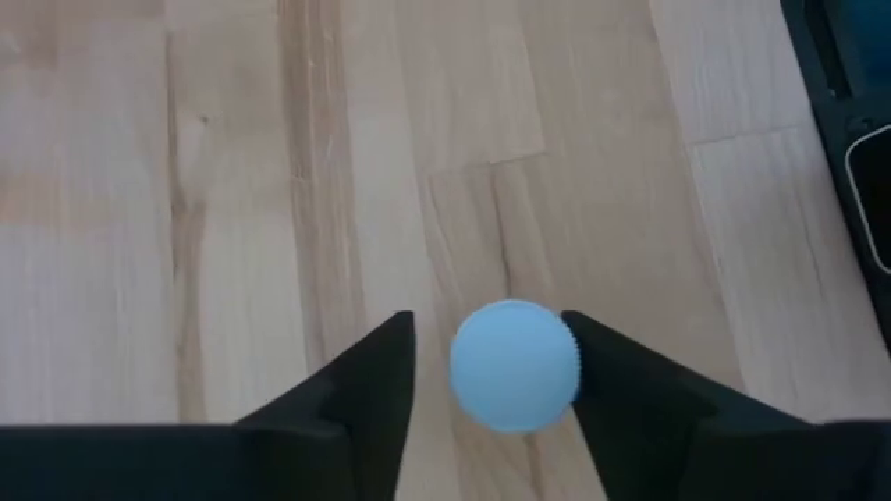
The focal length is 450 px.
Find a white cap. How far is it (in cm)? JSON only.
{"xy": [513, 365], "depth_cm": 8.4}
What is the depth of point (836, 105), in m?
0.142
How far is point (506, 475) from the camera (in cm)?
13.7
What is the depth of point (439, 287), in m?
0.148
